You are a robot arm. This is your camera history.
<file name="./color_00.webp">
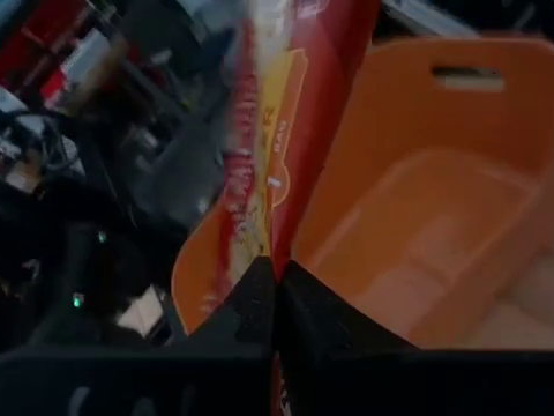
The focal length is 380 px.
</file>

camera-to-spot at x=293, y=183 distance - 9.9 cm.
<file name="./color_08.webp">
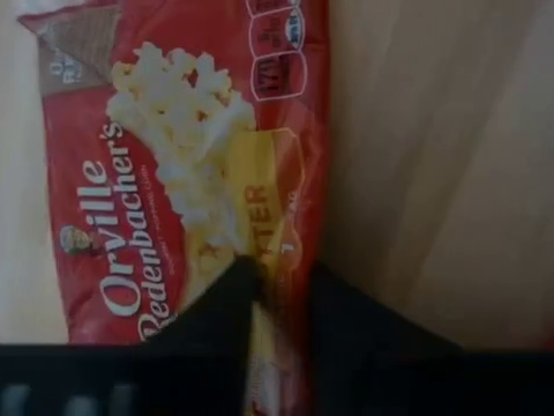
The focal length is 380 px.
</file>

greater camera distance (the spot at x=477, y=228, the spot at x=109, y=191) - The spot at x=109, y=191.
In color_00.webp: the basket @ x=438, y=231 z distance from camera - 30.4 cm.
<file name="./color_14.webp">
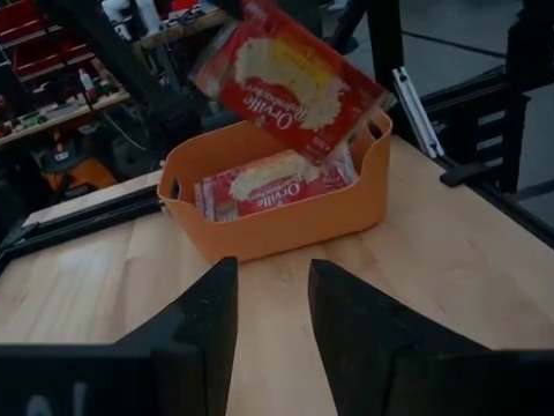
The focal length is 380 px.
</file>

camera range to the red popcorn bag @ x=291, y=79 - 35.1 cm.
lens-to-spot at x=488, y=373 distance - 4.3 cm.
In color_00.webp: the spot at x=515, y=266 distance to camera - 24.4 cm.
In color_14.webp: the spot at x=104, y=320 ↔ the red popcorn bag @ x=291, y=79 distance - 35.6 cm.
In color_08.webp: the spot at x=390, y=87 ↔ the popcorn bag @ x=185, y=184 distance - 6.2 cm.
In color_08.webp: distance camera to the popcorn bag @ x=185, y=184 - 11.1 cm.
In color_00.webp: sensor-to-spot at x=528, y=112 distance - 24.9 cm.
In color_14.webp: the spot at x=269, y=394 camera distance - 31.0 cm.
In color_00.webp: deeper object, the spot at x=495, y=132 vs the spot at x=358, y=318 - The spot at x=495, y=132.
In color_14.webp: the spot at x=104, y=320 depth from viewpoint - 44.2 cm.
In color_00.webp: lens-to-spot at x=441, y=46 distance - 26.2 cm.
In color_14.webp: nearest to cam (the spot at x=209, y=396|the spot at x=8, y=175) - The spot at x=209, y=396.
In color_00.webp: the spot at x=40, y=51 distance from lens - 306.1 cm.
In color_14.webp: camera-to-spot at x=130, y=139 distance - 303.7 cm.
